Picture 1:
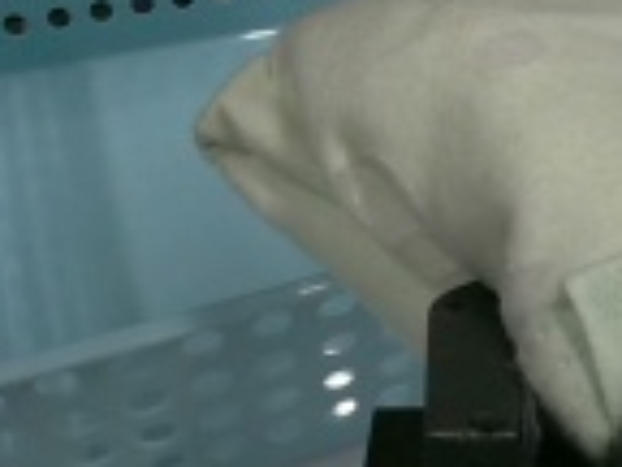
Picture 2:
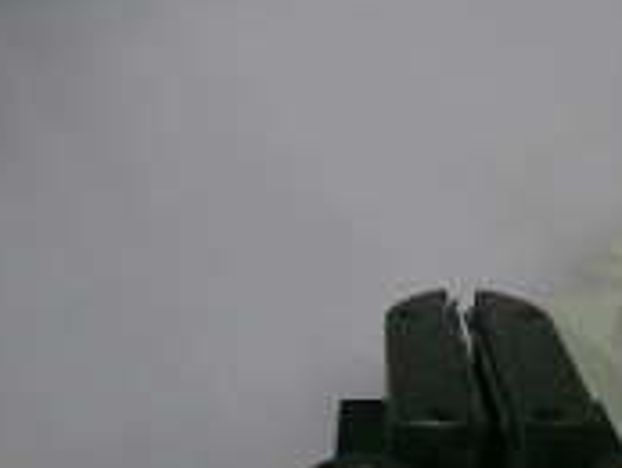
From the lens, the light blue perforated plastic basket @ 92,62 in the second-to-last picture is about 379 mm away.
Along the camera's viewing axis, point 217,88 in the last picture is 182 mm out.
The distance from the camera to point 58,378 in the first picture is 195 mm.
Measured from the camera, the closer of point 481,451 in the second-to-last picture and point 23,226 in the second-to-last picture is point 481,451 in the second-to-last picture.
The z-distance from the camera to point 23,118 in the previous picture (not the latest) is 360 mm.
